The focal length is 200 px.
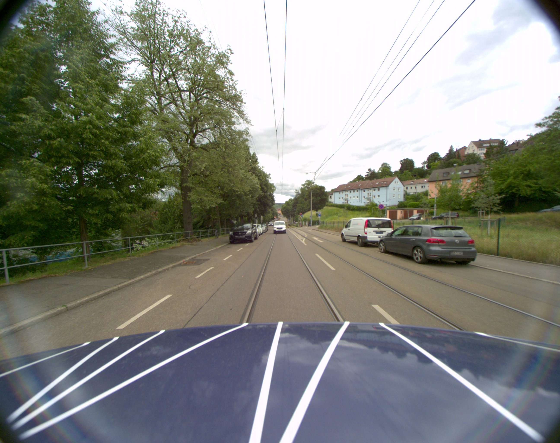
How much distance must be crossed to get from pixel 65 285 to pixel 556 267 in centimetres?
1497

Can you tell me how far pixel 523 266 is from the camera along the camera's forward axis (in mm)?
7052

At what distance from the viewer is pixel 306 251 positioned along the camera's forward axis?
1131 centimetres

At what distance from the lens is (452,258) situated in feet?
21.2

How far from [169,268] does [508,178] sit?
172 feet

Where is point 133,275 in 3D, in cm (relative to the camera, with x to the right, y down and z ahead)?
(-501, 176, 669)

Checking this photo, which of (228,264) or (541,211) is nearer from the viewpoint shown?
(228,264)

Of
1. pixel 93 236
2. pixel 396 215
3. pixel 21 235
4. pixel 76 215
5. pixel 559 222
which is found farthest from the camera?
pixel 396 215

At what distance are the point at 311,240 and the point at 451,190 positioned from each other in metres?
10.3

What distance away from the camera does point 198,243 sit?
15609 millimetres

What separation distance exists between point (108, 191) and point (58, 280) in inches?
129

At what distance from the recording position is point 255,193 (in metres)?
25.1

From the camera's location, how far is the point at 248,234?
1620cm

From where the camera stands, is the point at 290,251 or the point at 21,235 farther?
the point at 290,251

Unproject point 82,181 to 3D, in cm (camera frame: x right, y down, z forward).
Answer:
(-754, -161, 747)

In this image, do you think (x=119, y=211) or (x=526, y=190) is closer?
(x=119, y=211)

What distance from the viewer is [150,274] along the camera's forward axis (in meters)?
6.96

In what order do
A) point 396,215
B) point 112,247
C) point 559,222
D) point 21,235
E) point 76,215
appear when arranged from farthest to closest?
1. point 396,215
2. point 559,222
3. point 112,247
4. point 76,215
5. point 21,235

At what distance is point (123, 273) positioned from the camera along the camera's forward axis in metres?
6.87

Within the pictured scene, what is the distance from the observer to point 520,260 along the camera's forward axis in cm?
741

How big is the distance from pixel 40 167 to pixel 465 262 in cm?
1340

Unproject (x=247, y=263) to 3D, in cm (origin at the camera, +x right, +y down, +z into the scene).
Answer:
(-143, 168, 830)

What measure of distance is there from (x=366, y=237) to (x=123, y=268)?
39.3ft
